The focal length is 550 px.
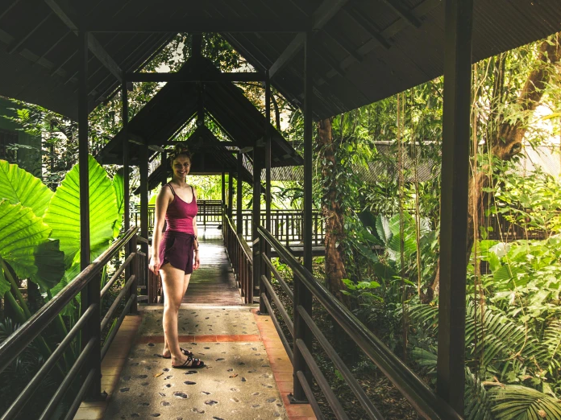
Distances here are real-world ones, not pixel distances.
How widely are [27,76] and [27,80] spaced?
0.23 feet

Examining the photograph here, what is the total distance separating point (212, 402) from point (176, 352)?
763 millimetres

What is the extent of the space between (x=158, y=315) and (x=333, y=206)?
12.8 feet

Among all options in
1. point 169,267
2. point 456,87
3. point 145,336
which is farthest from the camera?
point 145,336

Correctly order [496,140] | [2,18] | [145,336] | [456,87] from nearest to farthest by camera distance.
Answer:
1. [456,87]
2. [2,18]
3. [145,336]
4. [496,140]

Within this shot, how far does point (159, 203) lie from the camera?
14.0ft

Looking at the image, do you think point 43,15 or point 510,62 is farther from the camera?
point 510,62

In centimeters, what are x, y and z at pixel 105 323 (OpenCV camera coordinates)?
(-130, 84, 411)

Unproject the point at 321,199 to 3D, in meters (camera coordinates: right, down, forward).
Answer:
(0.69, -0.18, 9.30)

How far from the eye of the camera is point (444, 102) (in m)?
1.68

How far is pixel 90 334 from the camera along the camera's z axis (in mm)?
3679

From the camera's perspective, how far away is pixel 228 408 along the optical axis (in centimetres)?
356

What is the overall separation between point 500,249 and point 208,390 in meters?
4.96

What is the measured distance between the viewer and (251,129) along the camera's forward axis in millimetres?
6941

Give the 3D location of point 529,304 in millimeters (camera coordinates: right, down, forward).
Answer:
(2523, 961, 5576)

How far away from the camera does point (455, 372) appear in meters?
1.63

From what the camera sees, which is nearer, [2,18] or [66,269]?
[2,18]

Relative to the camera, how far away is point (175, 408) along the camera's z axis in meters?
3.54

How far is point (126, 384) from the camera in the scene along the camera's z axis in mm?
3969

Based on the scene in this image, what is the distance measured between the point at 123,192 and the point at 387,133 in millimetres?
4900

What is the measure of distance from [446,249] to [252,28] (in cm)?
269

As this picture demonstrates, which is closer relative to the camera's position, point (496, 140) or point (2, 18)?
point (2, 18)

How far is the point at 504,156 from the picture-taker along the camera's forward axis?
681 cm
